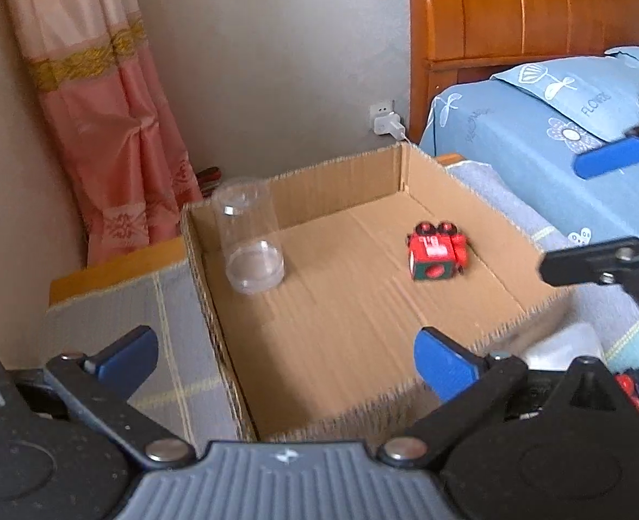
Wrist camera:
[request] how far away is the spot at pixel (x=155, y=150) from the camera in this shot
Give it in inches. Leave out the unit.
[reply] 26.8
[request] Tell me how far into the scene the spot at pixel (x=432, y=56) sits, measured from the camera. Give it in inches. Leave out the unit.
[reply] 36.1
[request] Could you work out the distance between the spot at pixel (x=423, y=275) and the spot at pixel (x=155, y=150), in inches? Leave out the unit.
[reply] 22.1
[request] From where this photo was taken, how far away is the spot at pixel (x=459, y=243), in inches? Leave out the unit.
[reply] 13.4
